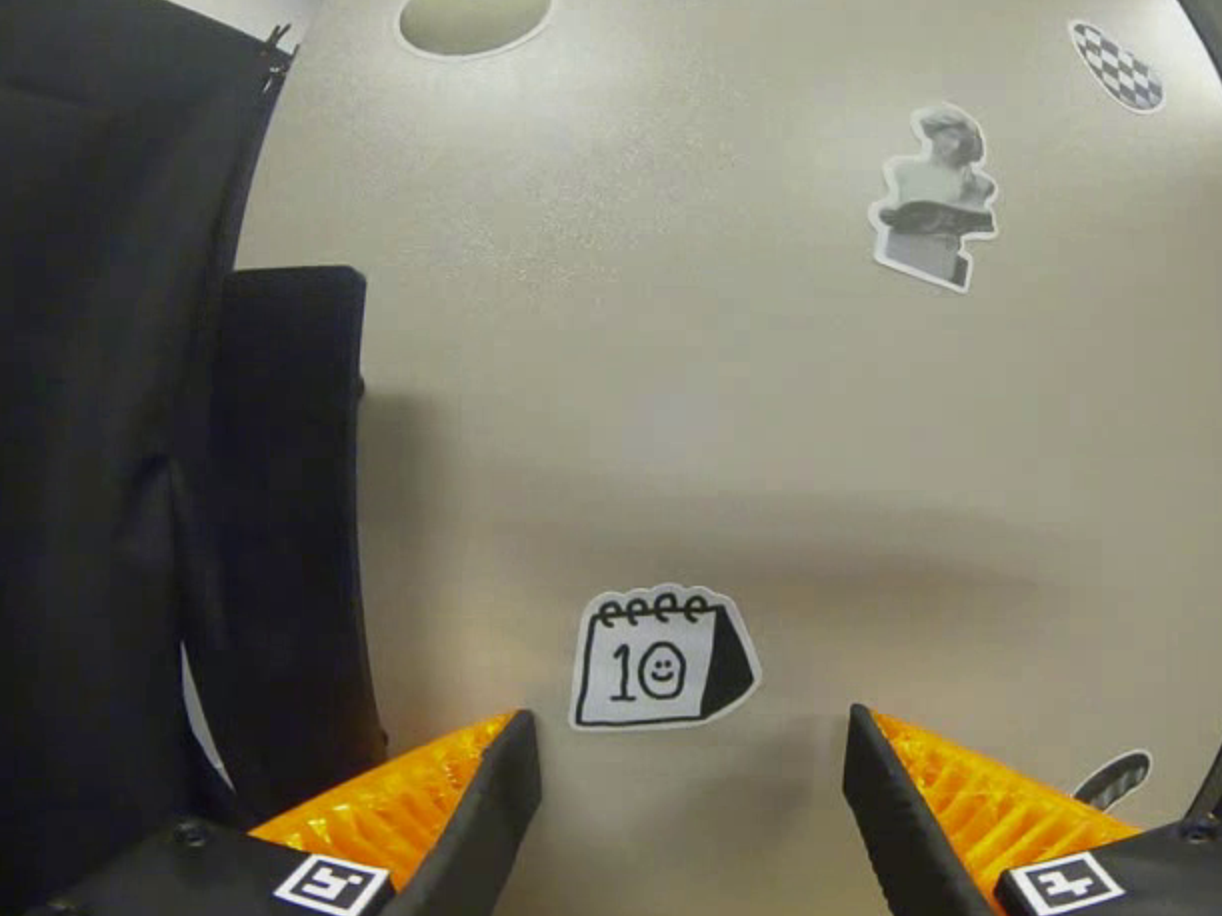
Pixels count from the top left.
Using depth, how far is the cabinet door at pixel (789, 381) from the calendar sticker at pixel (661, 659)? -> 8.1 centimetres
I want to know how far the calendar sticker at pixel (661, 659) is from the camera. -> 14.6 centimetres
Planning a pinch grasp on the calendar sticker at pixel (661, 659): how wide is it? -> 4.3 centimetres
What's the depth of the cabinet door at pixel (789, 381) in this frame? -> 14.7 centimetres
